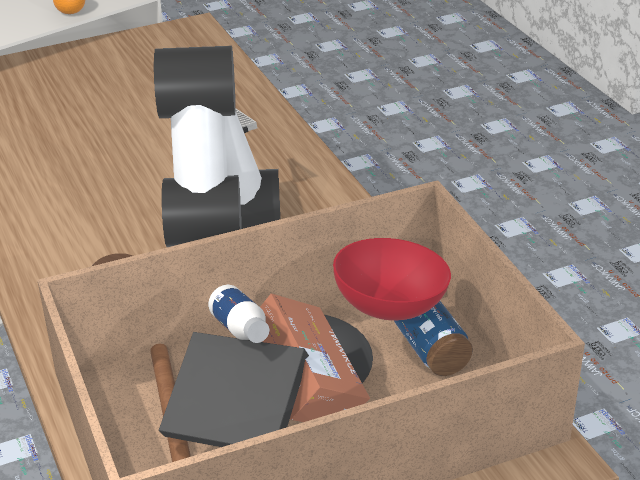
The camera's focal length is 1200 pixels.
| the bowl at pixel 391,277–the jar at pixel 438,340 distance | 0.14 m |
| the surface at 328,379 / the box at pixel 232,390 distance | 0.12 m |
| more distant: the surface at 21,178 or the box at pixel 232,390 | the surface at 21,178 |
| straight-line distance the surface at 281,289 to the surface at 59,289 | 0.33 m |
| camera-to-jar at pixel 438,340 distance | 1.65 m |
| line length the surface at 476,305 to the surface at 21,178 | 0.87 m |
